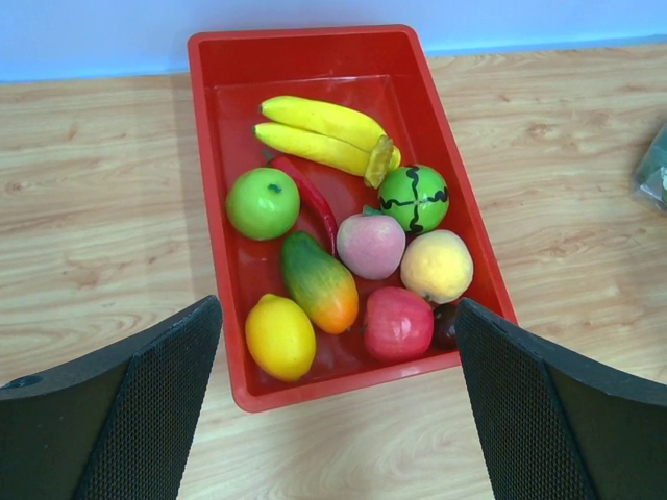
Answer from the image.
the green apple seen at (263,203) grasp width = 3 in
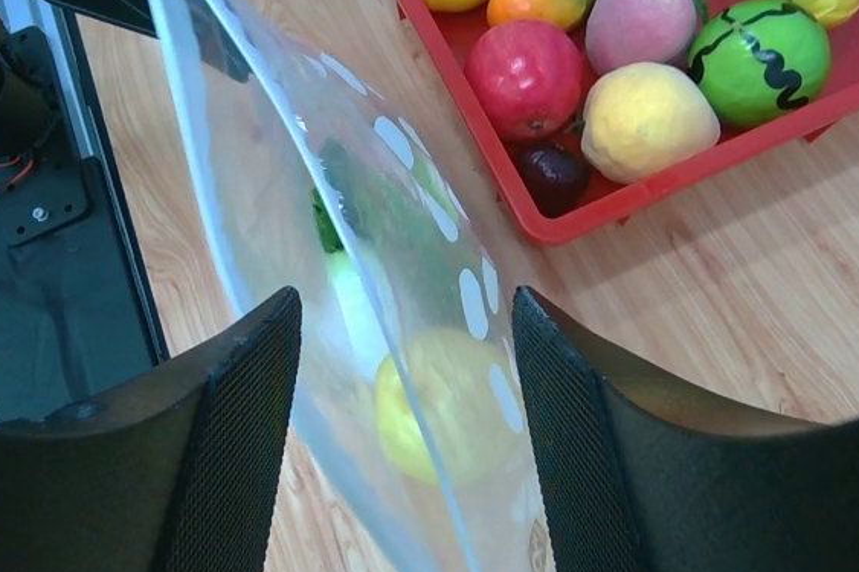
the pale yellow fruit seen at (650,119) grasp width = 3 in
